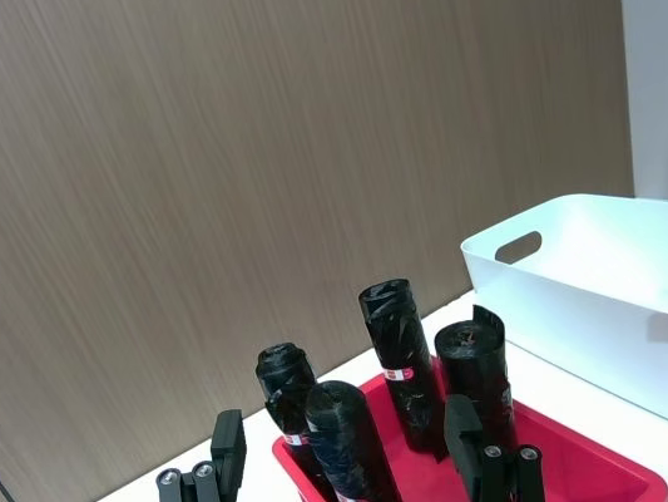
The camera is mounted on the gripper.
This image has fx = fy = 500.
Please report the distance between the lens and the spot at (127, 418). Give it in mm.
Roughly 534 mm.
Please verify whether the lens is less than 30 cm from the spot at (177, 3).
No
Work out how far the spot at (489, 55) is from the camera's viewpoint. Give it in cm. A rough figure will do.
68 cm from the camera.
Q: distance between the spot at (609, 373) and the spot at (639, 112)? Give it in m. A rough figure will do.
Close to 0.56 m.
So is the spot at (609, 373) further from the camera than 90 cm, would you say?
No
